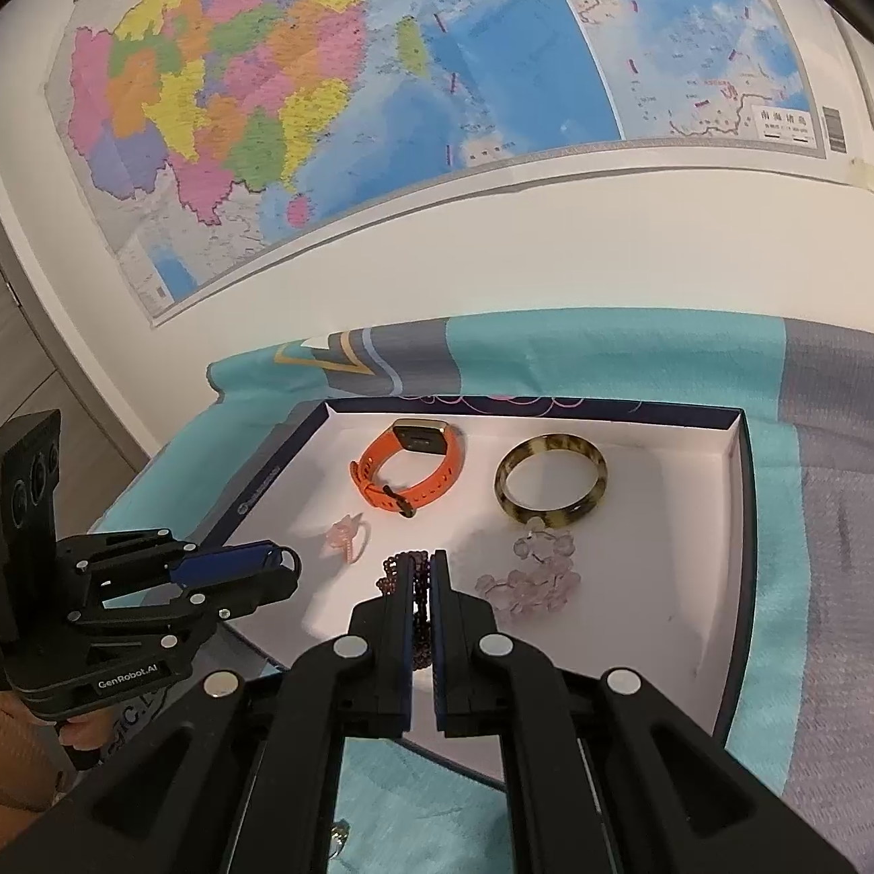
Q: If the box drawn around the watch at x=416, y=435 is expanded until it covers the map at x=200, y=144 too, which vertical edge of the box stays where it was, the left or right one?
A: right
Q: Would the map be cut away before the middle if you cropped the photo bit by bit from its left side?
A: yes
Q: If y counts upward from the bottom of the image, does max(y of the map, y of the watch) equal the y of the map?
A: yes
